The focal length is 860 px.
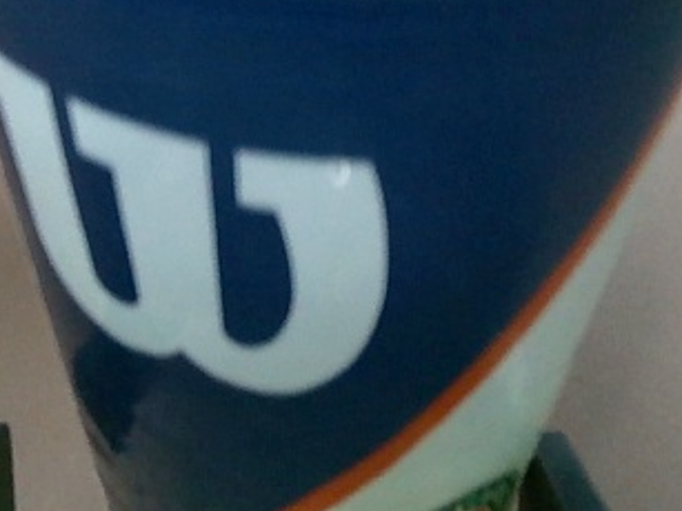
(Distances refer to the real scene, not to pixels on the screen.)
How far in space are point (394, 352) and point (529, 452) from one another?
52mm

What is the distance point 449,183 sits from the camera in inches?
3.16

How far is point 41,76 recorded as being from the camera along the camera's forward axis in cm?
7.8

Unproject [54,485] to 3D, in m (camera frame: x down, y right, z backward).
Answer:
(0.062, -0.078, -0.238)

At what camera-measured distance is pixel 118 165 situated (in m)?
0.081

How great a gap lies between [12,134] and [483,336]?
0.183ft

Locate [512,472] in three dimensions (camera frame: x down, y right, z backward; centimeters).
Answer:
(3.2, 2.5, -13.1)

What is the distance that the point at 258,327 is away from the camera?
9.2 centimetres

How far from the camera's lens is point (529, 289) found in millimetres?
98

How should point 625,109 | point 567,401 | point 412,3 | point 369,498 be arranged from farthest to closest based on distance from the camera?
point 567,401, point 369,498, point 625,109, point 412,3

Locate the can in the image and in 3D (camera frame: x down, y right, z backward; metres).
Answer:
(274,174), at (-0.007, -0.006, -0.078)

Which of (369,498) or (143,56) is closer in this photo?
(143,56)

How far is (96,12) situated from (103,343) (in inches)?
1.84

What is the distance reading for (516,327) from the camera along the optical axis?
0.102 m

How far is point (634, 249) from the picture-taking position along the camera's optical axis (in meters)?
0.311

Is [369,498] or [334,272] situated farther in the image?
[369,498]

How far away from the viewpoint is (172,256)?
0.087 m

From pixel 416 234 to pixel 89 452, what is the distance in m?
0.188
